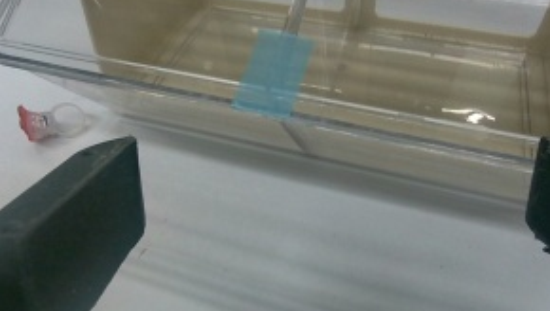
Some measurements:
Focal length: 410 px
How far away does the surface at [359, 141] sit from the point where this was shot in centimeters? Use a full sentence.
From the look of it, the surface at [359, 141] is 15.4cm from the camera.
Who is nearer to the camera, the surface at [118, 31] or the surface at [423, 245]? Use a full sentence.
Of the surface at [118, 31] and the surface at [423, 245], nearest the camera position is the surface at [423, 245].
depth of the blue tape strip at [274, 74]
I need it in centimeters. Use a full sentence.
From where the picture was taken, the blue tape strip at [274, 74] is about 13.7cm away.
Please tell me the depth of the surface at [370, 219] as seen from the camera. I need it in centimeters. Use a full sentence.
The distance from the camera to the surface at [370, 219] is 20.5cm.
